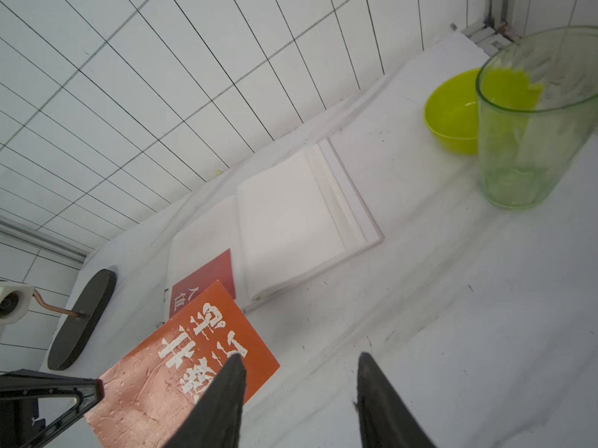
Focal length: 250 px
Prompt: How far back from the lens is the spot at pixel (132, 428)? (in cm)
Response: 20.6 centimeters

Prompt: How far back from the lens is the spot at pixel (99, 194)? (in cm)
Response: 64.6 centimeters

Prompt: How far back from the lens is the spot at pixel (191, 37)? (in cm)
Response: 42.6 centimeters

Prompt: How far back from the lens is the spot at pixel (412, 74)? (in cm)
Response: 45.5 centimeters

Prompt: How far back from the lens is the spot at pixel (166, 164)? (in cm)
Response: 60.5 centimeters

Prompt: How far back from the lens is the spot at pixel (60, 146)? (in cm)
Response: 54.2 centimeters

